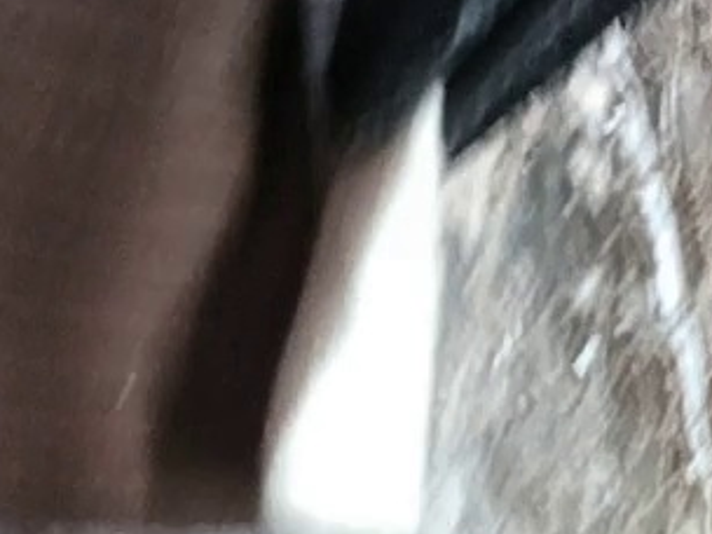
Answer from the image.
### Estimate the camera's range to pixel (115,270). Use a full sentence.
In this image, the depth of pixel (115,270) is roughly 92 mm.

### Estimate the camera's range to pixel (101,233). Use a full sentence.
In this image, the depth of pixel (101,233) is roughly 91 mm.

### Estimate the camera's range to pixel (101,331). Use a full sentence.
In this image, the depth of pixel (101,331) is roughly 91 mm.

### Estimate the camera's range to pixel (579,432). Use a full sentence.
In this image, the depth of pixel (579,432) is roughly 128 mm.

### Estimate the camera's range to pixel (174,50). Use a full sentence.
In this image, the depth of pixel (174,50) is roughly 96 mm.

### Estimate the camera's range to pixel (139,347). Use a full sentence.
In this image, the depth of pixel (139,347) is roughly 93 mm.

